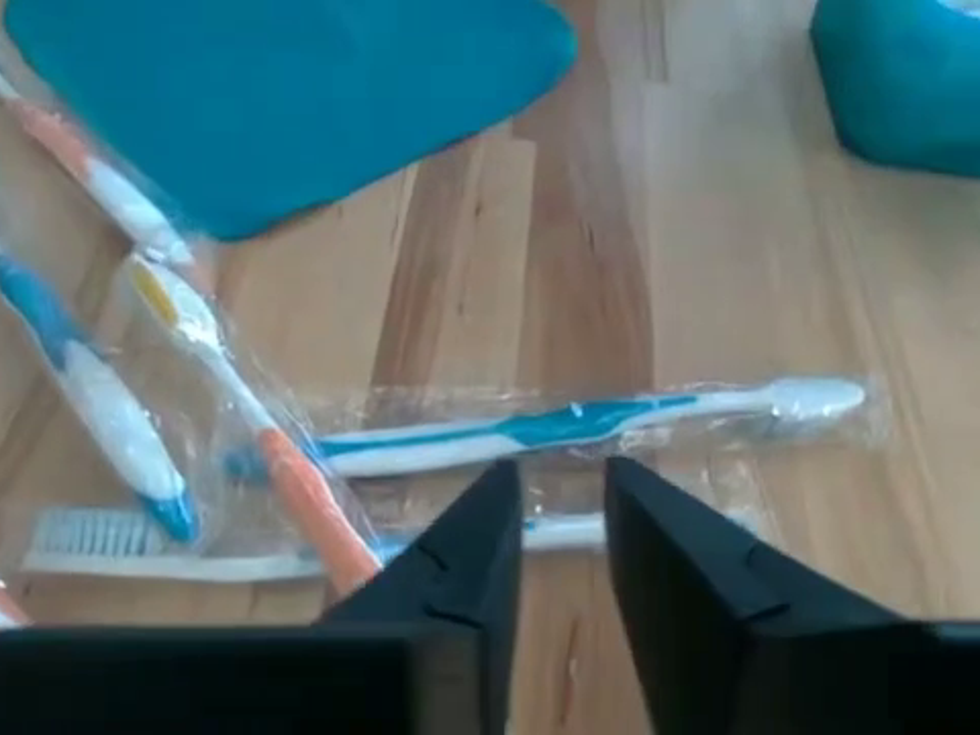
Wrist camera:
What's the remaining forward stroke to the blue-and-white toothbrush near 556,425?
7.3 centimetres
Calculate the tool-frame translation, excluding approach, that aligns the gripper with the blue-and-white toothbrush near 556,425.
right 0.2 centimetres, then down 2.5 centimetres
